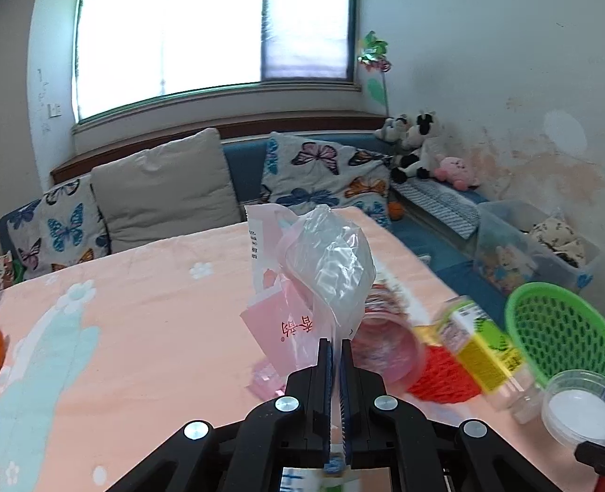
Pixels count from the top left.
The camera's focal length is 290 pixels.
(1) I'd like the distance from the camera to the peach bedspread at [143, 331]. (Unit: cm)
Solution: Roughly 33.8cm.
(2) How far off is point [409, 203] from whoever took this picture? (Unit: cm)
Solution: Its depth is about 130.1cm.
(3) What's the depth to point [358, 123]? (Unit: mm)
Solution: Roughly 1619mm from the viewpoint.
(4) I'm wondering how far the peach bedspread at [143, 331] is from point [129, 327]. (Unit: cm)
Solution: My estimate is 3.0cm.
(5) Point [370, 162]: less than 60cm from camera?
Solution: No.
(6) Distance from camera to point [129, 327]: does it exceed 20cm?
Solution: Yes.
